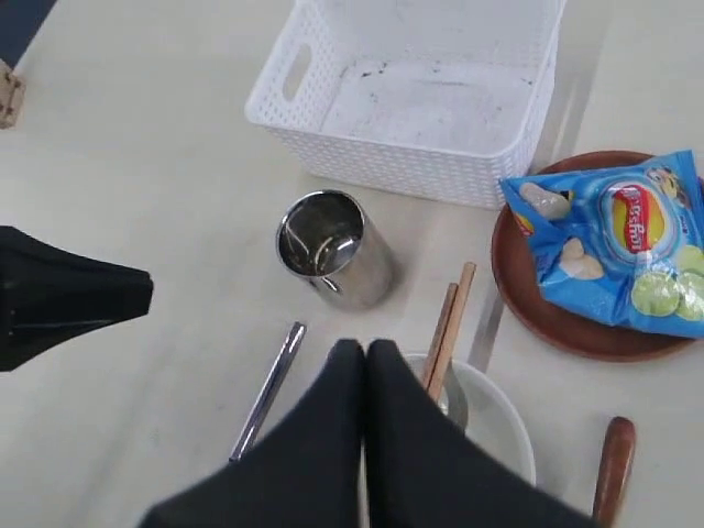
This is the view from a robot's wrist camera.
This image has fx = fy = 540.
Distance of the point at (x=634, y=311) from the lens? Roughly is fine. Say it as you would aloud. thirty-one centimetres
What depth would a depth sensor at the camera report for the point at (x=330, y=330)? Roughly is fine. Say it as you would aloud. forty-three centimetres
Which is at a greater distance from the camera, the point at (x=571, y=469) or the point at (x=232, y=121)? the point at (x=232, y=121)
